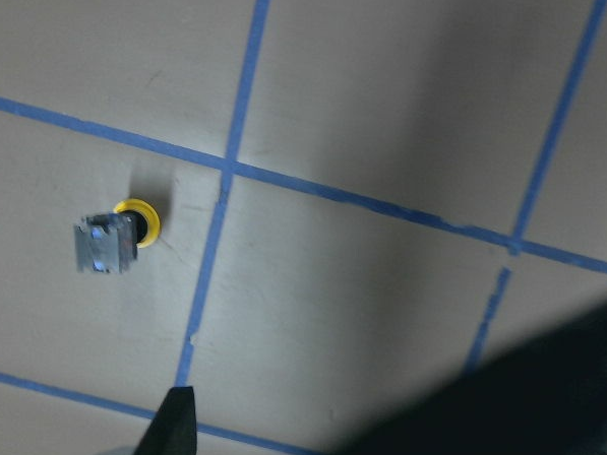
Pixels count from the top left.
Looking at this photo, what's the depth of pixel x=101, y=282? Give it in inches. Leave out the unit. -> 14.5
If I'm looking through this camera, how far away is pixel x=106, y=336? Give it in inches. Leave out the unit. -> 14.9
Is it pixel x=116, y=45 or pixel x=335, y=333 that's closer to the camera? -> pixel x=116, y=45
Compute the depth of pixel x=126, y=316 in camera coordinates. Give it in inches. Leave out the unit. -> 14.8
